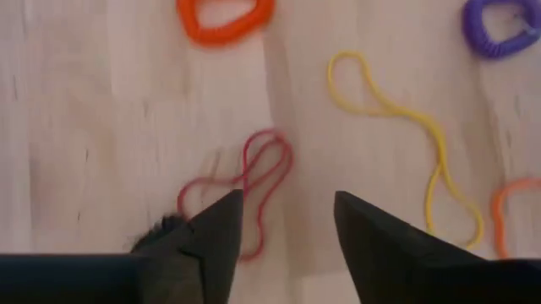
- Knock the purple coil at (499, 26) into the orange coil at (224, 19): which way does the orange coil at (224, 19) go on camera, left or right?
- Left.
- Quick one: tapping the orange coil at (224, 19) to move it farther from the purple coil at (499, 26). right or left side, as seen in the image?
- Right.
